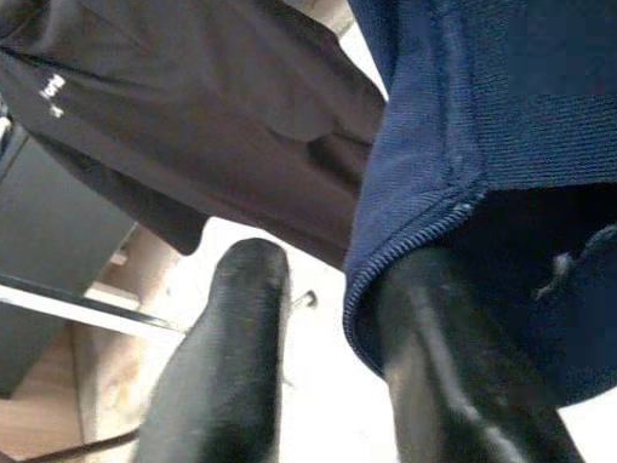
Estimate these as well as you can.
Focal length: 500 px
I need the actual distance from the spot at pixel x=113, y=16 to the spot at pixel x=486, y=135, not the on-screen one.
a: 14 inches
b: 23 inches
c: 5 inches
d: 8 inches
a
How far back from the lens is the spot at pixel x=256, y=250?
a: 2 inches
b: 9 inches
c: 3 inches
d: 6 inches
c
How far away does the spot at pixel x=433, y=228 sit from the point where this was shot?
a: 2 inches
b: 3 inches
b
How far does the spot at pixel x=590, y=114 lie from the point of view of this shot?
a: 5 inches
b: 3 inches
b
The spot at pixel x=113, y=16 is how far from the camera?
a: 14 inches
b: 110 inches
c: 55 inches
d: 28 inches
a
